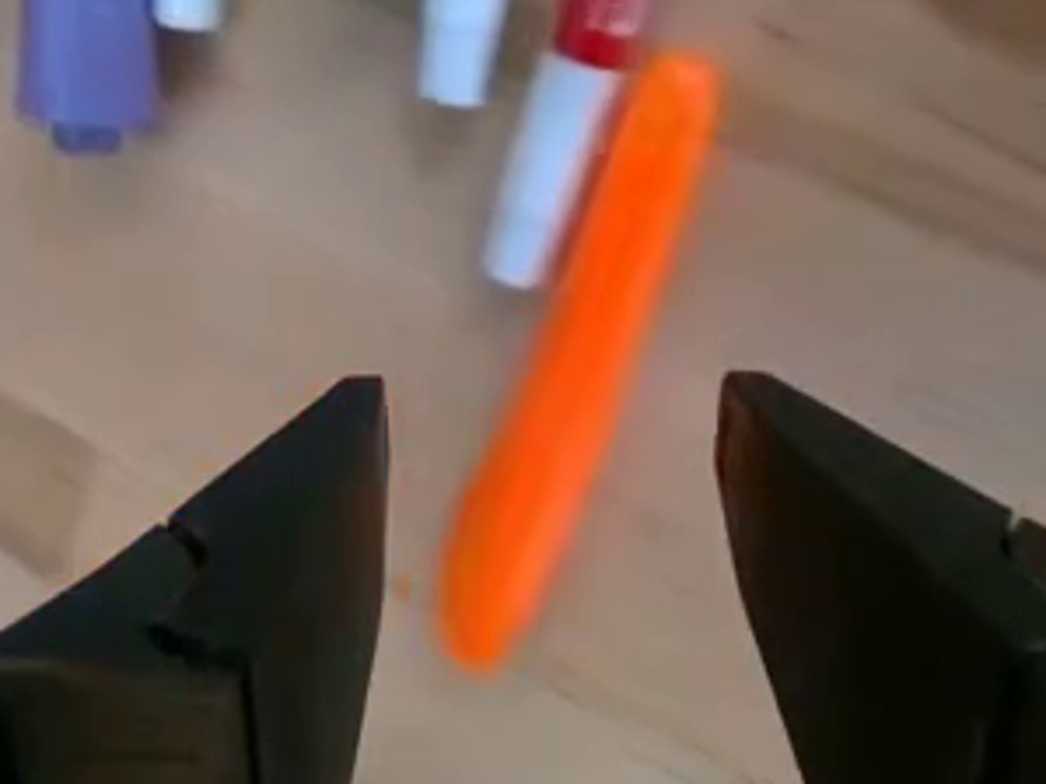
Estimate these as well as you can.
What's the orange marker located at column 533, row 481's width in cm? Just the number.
1.3
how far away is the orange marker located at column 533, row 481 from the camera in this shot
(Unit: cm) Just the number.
15.0
